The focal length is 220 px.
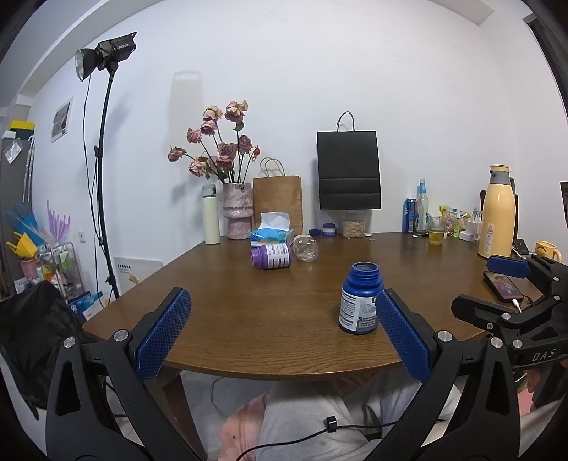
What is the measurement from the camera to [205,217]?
826mm

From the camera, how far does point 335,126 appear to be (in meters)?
0.911

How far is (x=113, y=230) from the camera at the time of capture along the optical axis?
3.484ft

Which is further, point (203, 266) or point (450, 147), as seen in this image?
point (450, 147)

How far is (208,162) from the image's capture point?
2.771 feet

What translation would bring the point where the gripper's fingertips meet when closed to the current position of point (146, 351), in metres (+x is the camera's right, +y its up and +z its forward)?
(-0.050, -0.012, -0.071)

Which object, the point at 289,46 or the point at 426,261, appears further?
the point at 289,46

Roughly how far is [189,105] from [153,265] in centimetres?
89.9

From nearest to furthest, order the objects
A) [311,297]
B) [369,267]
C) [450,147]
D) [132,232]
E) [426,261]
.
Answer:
[369,267] < [311,297] < [426,261] < [450,147] < [132,232]

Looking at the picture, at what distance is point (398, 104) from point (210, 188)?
0.981 metres

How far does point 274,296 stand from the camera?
16.42 inches

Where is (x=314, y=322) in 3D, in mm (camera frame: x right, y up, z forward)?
(51, -156, 322)

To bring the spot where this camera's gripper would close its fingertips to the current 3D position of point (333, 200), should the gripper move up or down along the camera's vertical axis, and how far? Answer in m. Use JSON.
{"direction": "up", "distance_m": 0.134}

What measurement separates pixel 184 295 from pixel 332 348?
23.7 centimetres

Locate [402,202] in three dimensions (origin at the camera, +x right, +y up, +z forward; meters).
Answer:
(0.583, 0.112, 0.953)

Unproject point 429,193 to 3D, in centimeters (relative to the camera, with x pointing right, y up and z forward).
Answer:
(75.4, 16.3, 93.4)

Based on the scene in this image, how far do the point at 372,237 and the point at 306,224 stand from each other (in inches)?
12.00

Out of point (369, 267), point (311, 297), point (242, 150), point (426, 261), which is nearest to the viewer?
point (369, 267)

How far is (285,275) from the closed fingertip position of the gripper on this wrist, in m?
0.405

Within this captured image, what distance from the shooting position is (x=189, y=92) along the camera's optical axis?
91.2cm

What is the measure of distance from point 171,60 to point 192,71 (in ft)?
0.672

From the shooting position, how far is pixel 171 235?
104.7 cm

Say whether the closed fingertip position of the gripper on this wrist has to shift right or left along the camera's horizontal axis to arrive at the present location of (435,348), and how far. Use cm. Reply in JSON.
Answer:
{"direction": "right", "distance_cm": 5.6}

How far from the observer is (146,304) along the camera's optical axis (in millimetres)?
352

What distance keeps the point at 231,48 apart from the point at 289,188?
32.97 inches

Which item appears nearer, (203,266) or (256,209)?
(203,266)

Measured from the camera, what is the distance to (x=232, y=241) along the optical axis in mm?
883
